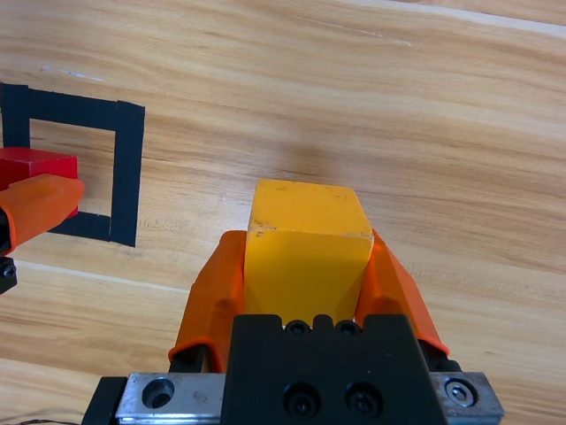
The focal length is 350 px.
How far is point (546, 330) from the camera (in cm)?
26.0
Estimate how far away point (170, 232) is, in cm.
25.5
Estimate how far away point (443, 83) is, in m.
0.22
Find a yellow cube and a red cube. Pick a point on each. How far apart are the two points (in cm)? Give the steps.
Yellow cube: at (309, 243), depth ~ 11.9 cm
Red cube: at (20, 163), depth ~ 18.7 cm
Difference across the image ~ 15.7 cm
Depth difference = 18.7 - 11.9 = 6.8 cm
Straight-line distance = sqrt(difference across the image**2 + depth difference**2) = sqrt(15.7**2 + 6.8**2) = 17.1 cm
